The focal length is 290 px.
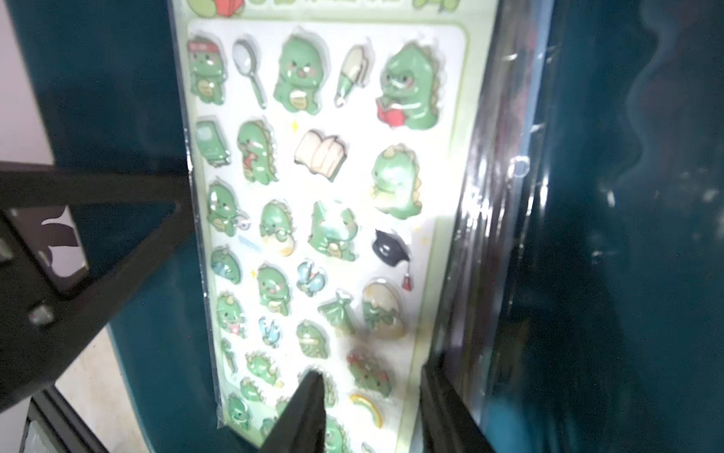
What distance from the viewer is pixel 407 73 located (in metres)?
0.08

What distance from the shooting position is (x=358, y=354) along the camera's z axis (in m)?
0.11

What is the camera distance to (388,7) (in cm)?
7.7

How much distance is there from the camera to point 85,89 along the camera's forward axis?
0.11 metres

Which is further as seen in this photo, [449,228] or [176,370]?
[176,370]

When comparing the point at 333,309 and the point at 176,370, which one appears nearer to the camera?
the point at 333,309

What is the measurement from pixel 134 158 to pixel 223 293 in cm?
6.3

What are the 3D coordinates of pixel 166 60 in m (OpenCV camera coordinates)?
(-0.079, -0.063, 0.121)

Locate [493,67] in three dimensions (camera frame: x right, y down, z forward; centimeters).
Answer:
(3.4, -3.8, 7.4)

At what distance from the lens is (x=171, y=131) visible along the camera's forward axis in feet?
0.43

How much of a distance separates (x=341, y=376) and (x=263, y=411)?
0.167 feet

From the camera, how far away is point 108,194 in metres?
0.11

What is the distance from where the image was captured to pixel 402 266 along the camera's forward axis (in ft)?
0.32

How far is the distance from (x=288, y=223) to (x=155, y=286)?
6.9 cm

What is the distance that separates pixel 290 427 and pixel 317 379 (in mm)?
18

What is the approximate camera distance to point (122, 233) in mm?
118

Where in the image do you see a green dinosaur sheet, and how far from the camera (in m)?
(316,170), 0.100 m

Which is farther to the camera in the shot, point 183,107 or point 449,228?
point 183,107
